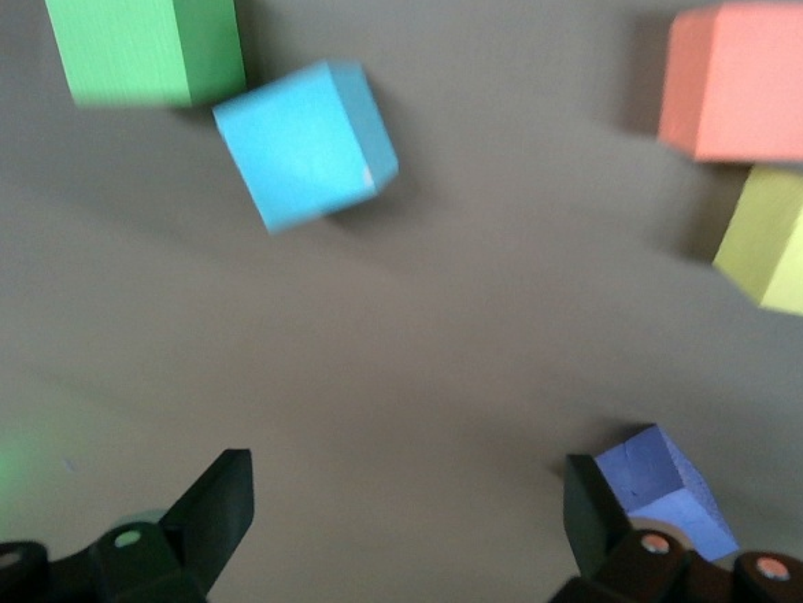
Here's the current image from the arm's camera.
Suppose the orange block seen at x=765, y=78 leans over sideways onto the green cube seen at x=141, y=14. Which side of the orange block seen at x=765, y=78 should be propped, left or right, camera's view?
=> left
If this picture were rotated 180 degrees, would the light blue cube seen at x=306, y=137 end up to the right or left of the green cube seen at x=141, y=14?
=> left
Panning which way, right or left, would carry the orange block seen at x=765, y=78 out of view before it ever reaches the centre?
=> left
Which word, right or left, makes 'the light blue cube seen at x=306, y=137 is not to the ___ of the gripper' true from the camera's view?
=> right
